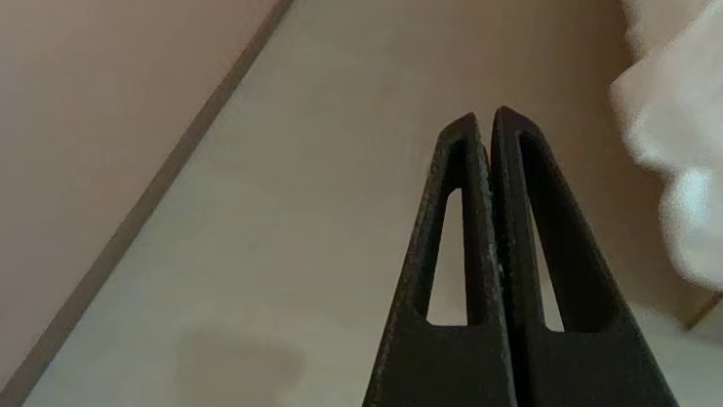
(1) am i right that the wall @ <0, 47> is further from camera than the point at <201, 15>
Yes or no?
Solution: no
(2) How far from the point at <220, 363> is the wall @ <0, 47>? Use centimeters.
Solution: 48
(3) The point at <184, 264> to the point at <623, 151>, how far? Use centimeters.
Solution: 83
(4) Need depth of the point at <653, 273> from the camera. Use centimeters.
Solution: 105
(5) From the camera, how far is the point at <623, 151>? Use centimeters.
Solution: 121
(6) I'd like the distance from the camera to the point at <220, 363>. Use centimeters.
Solution: 90
